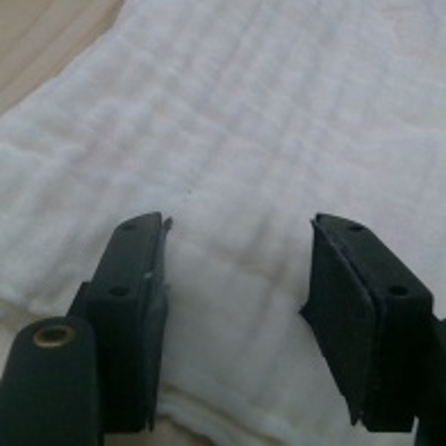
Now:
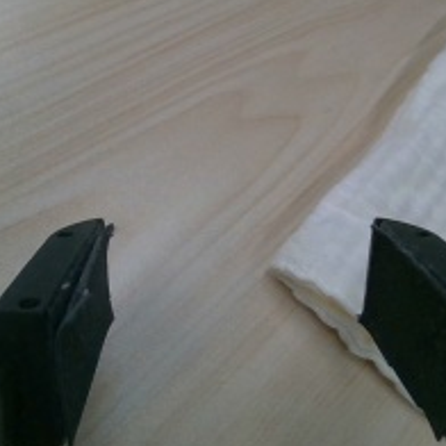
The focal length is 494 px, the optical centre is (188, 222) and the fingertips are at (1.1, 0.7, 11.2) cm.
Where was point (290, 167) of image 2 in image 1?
[35, 53]
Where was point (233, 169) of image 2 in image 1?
out of view
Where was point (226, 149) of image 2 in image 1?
out of view
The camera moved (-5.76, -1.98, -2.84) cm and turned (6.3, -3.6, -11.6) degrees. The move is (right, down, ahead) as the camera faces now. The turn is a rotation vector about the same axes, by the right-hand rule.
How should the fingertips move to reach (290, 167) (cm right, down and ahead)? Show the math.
Same point in image 1: (35, 53)
Lens distortion: small
With the camera's turn undone = (35, 53) rotated by (-6.3, 3.6, 11.6) degrees = (102, 91)
Disparity in x = 102 − 290 = -188 px
Pixels from centre = 102 − 188 = -86 px
Depth = (focal length × move right − pixels from centre × move ahead) / disparity = (494 × (-5.76) − (-86) × (-2.84)) / (-188) = (-2845.44 − 244.24) / (-188) = -3089.68 / (-188) = 16.4 cm
Right of the camera = (x − centre x) × depth / focal length = (290 − 188) × 16.4 / 494 = 3.4 cm
Down from the camera = (y − centre y) × depth / focal length = (167 − 222) × 16.4 / 494 = -1.8 cm
Offset = (right, down, depth) − fingertips = (3.4, -1.8, 16.4) − (1.1, 0.7, 11.2) = (2.3, -2.5, 5.2) cm
Is that point where the fingertips would close? no
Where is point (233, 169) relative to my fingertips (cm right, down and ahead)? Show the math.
Same point in image 1: out of view, so can't triangulate
Estimated depth ≈ 16.5 cm
Right of the camera = (x − centre x) × depth / focal length = (233 − 188) × 16.5 / 494 = 1.5 cm
Down from the camera = (y − centre y) × depth / focal length = (169 − 222) × 16.5 / 494 = -1.8 cm
Offset = (right, down, depth) − fingertips = (1.5, -1.8, 16.5) − (1.1, 0.7, 11.2) = (0.4, -2.5, 5.3) cm
Is that point where the fingertips would close? no
